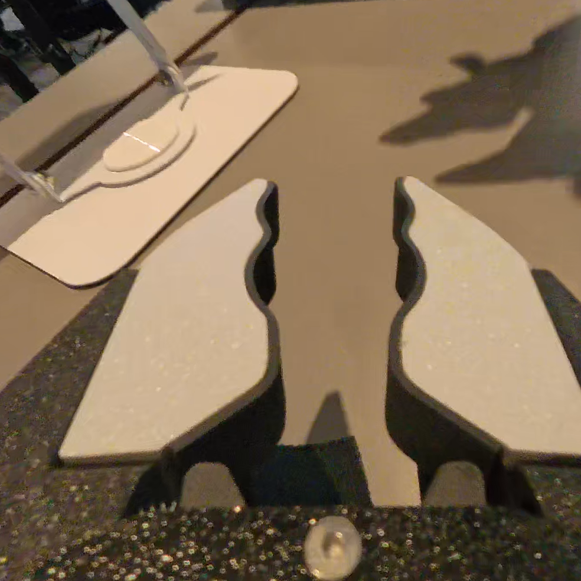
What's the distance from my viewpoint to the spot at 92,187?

Approximately 14.2 inches.

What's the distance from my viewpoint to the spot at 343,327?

Approximately 8.5 inches.

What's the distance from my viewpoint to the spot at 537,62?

Approximately 10.7 inches.

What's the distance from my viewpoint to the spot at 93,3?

Approximately 75.2 inches.

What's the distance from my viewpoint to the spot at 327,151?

Approximately 11.6 inches.

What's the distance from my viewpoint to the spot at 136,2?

Approximately 75.9 inches.

